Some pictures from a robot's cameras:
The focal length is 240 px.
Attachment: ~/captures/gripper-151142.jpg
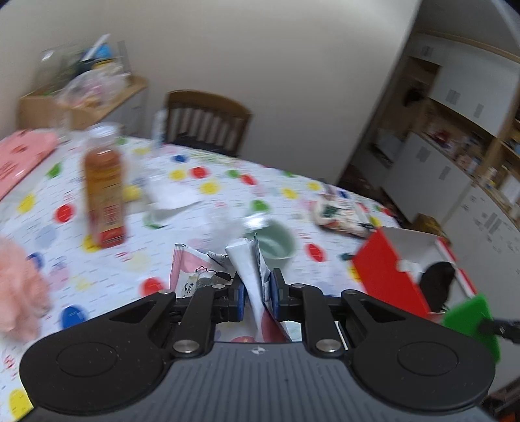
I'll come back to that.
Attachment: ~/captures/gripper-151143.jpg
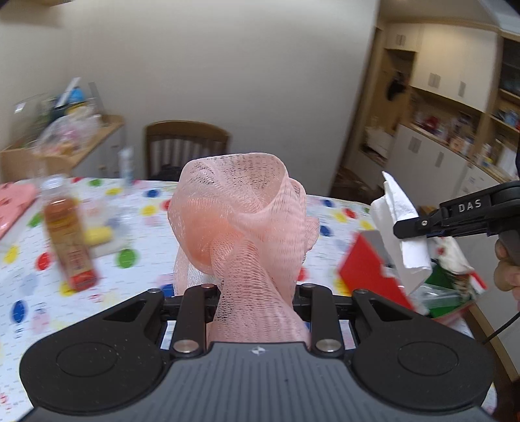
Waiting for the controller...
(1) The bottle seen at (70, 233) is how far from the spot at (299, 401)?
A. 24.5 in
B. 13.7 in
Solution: B
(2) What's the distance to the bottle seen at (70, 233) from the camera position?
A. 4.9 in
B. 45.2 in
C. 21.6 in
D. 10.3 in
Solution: D
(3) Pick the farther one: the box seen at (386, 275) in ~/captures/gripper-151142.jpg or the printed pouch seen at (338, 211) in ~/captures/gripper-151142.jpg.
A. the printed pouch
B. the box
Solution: A
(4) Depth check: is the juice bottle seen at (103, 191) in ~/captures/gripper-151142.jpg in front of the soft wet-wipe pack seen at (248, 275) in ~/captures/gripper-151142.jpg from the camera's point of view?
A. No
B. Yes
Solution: A
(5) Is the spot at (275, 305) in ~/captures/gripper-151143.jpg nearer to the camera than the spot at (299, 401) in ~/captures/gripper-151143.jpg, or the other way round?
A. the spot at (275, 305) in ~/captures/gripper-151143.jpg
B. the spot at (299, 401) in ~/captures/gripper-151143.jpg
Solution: B
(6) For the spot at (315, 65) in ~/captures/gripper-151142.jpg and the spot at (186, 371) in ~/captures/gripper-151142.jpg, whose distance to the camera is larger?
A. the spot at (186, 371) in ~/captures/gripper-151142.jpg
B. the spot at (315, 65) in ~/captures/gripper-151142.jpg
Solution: B
